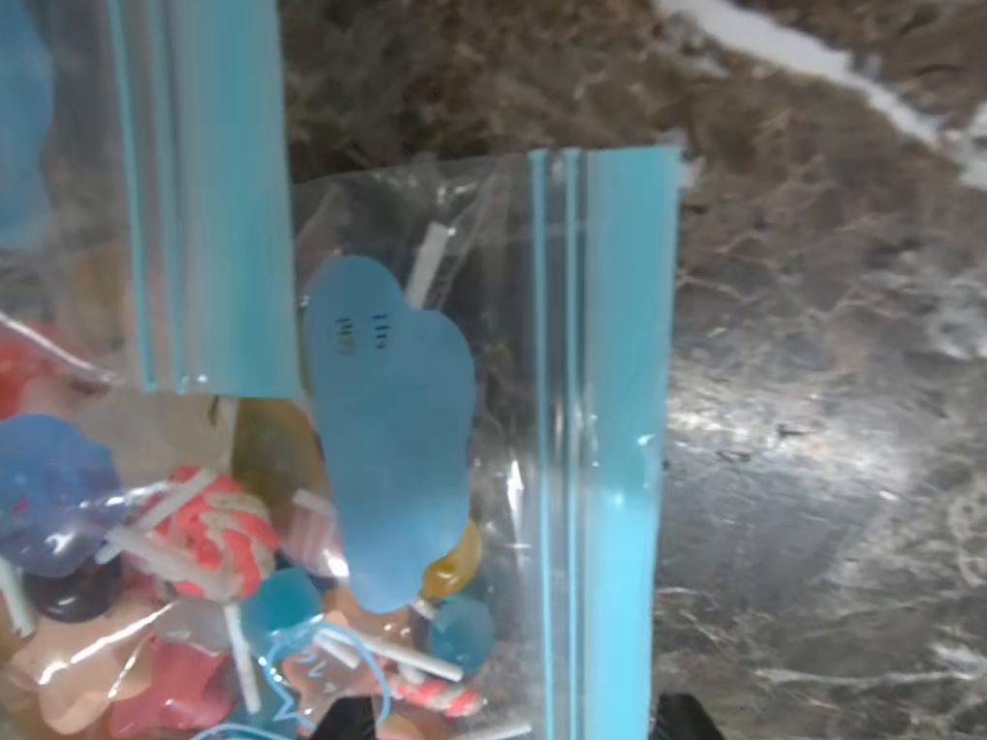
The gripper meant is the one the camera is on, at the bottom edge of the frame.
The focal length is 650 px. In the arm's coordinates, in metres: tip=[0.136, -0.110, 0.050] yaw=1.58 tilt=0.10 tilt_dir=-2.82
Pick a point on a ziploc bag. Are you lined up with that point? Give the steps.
Ziploc bag: pixel (393, 540)
Going straight down, the gripper lands at: (516, 554)
Offset right in the picture ≈ -0.022 m
Offset up in the picture ≈ 0.013 m
Picture right, in the arm's axes = (cos(yaw), sin(yaw)) = (cos(1.58), sin(1.58)) = (-0.009, 1.000)
Picture up, in the arm's axes = (-sin(yaw), cos(yaw)) = (-1.000, -0.009)
Move = offset right × picture right + offset up × picture up = -0.022 × (-0.009, 1.000) + 0.013 × (-1.000, -0.009) = (-0.013, -0.022) m
Target = tip + move = (0.136, -0.110) + (-0.013, -0.022) = (0.123, -0.132) m
Length of the move = √((-0.013)² + (-0.022)²) = 0.026 m
Lined up (within 0.02 m)? 0.026 ≥ 0.02, so no
